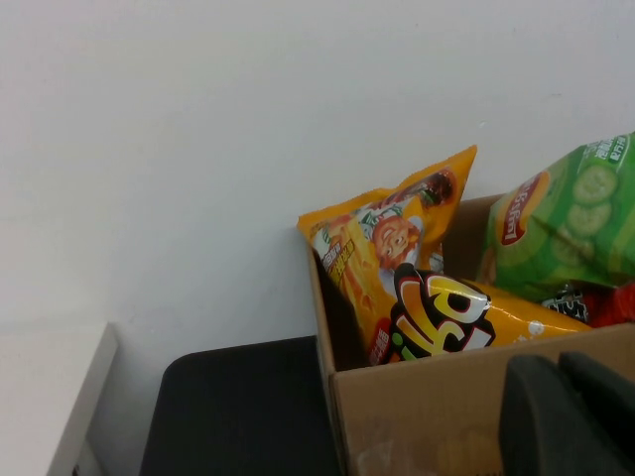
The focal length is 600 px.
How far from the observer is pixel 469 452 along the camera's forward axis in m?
0.445

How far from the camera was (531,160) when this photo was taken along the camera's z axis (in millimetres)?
596

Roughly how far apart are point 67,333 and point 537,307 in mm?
471

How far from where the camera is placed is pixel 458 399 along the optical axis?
16.26 inches

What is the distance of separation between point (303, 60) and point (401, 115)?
105 mm

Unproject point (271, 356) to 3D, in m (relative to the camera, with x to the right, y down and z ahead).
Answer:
(-0.047, 0.125, 0.673)

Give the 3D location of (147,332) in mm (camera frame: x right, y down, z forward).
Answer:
(-184, 96, 664)

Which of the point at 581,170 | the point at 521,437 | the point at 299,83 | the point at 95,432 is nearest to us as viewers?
the point at 521,437

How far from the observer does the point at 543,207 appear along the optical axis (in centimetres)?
44.2

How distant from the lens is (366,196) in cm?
54.9

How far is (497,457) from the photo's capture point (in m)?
0.453

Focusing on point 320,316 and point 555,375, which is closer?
point 555,375

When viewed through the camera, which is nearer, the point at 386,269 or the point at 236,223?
the point at 386,269

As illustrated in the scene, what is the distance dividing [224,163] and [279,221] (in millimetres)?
82

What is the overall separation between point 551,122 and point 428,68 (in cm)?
13.6

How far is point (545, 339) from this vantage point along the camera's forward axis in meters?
0.401

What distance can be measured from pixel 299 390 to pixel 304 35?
34.6cm

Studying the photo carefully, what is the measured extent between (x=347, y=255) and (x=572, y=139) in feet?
0.887

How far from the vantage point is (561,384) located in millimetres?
95

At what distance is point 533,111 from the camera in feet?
1.874

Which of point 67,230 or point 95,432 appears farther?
point 95,432

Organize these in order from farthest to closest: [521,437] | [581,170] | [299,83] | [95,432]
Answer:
[95,432] > [299,83] > [581,170] > [521,437]

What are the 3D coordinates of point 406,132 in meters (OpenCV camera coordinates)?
(0.088, -0.108, 0.570)
